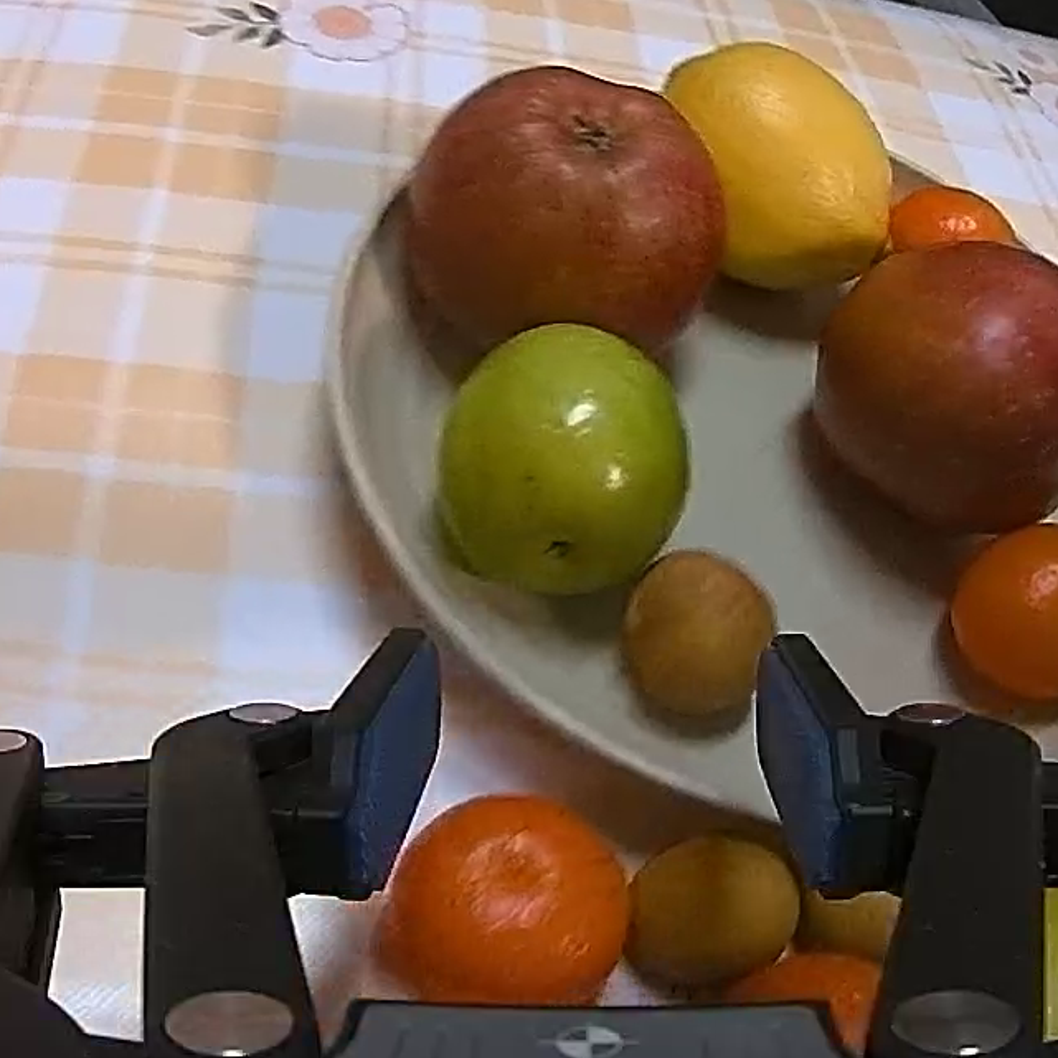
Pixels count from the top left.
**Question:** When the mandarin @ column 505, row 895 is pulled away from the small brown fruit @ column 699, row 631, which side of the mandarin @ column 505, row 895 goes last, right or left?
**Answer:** Right.

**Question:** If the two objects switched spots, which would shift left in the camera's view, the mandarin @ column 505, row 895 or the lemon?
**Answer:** The lemon.

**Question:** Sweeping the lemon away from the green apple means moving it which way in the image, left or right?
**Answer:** Right.

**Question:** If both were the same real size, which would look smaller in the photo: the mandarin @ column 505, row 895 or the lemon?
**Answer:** The lemon.

